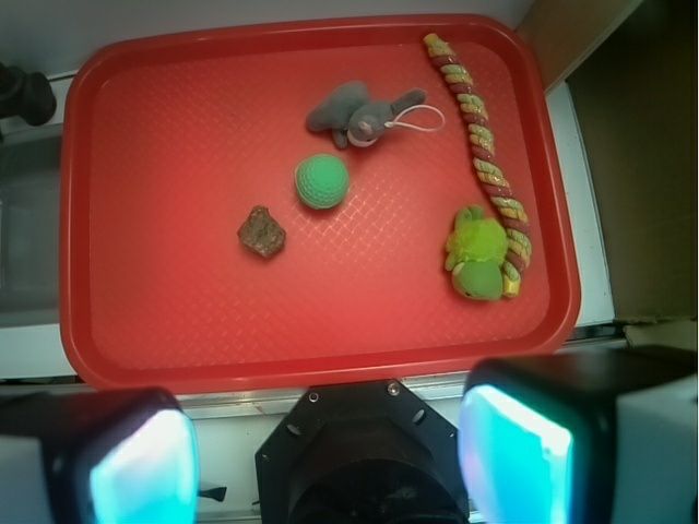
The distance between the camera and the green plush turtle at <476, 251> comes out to 26.5 centimeters.
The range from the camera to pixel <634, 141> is 26.0 centimeters.
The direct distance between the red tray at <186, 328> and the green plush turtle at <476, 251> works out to 23.4 centimeters.
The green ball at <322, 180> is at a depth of 26.3 centimeters.
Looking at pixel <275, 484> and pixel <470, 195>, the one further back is pixel <470, 195>.
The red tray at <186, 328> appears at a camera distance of 28.8 centimeters.
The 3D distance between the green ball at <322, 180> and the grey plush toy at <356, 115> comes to 5.7 centimeters.
